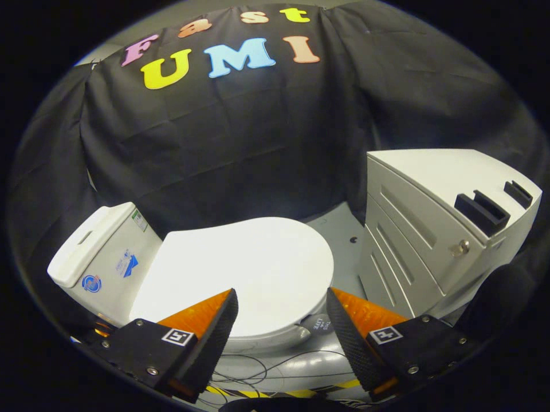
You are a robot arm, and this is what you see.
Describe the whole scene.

A wide-angle view shows a white toilet with its lid down, next to a grey-white cabinet with black fittings on top. A black cloth hangs behind them, with colourful letters across the top. Two orange and black gripper fingers reach in from the bottom, above some loose cables on the floor.

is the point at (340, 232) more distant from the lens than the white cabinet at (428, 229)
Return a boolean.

True

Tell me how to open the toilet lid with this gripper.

Lift gently from its front edge

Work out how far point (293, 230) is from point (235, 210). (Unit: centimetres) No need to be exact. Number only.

74

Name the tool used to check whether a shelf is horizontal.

A spirit level

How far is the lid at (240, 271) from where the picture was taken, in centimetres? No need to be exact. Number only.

34

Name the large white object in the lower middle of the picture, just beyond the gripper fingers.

A toilet with its lid closed

